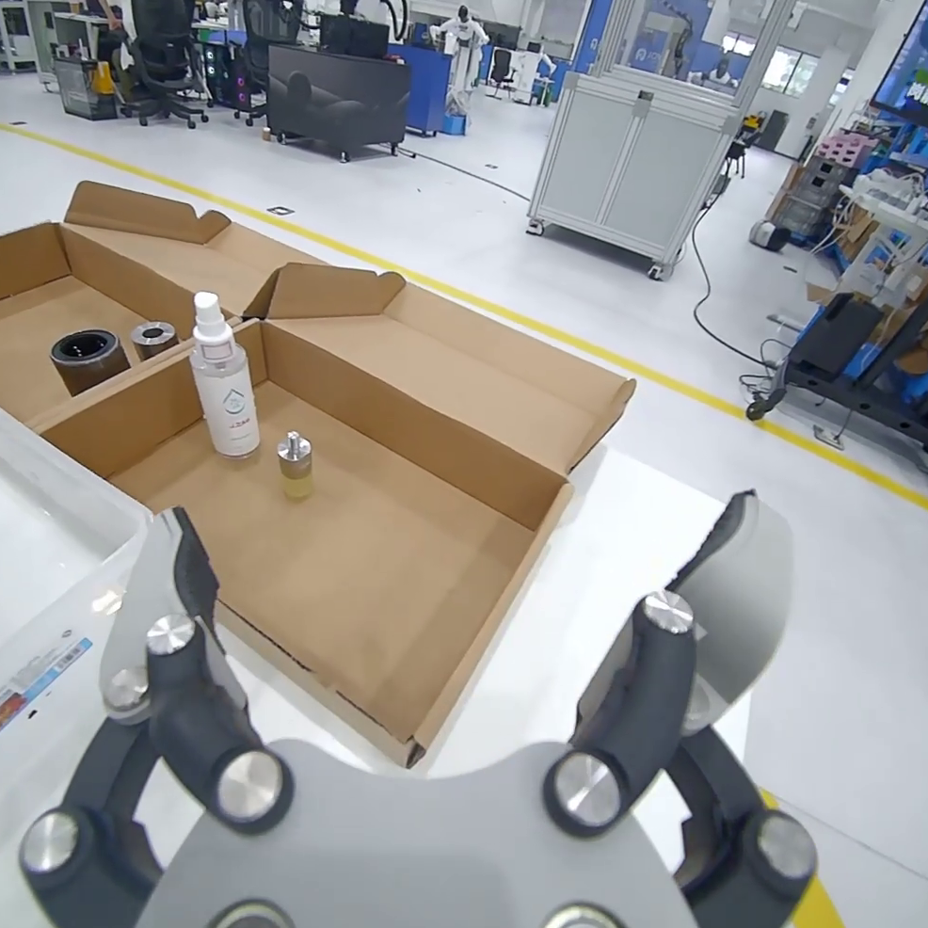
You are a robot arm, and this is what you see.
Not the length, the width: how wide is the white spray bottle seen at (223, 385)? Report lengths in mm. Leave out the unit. 40
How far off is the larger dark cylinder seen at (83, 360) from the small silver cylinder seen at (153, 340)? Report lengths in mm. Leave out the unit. 72
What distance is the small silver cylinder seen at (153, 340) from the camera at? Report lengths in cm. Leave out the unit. 41.0
